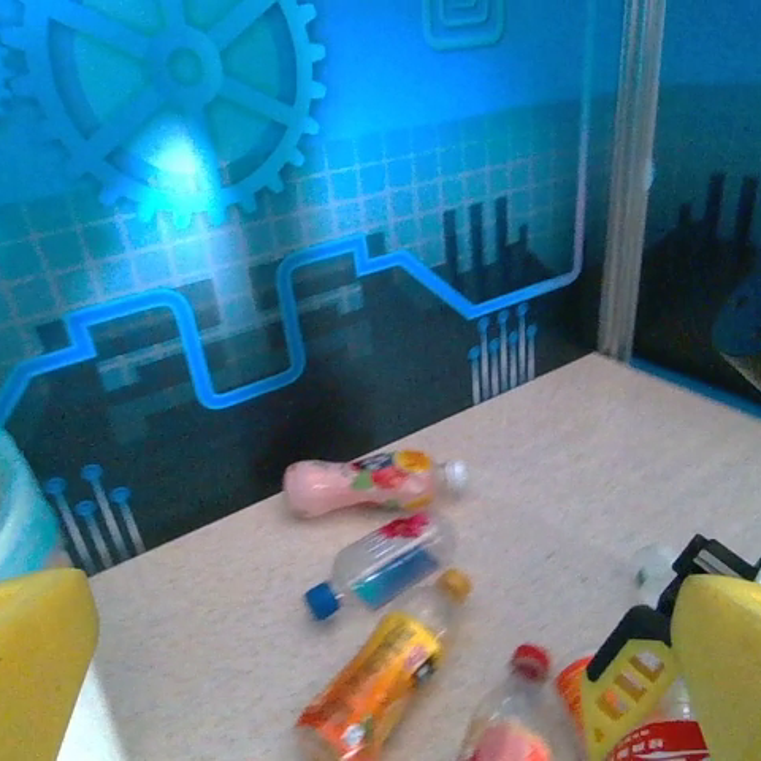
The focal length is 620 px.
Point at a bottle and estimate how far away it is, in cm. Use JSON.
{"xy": [349, 720], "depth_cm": 44.7}
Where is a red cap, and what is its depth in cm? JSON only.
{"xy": [528, 661], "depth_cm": 51.0}
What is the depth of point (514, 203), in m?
0.83
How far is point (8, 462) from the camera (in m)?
0.34
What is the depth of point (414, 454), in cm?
71.9
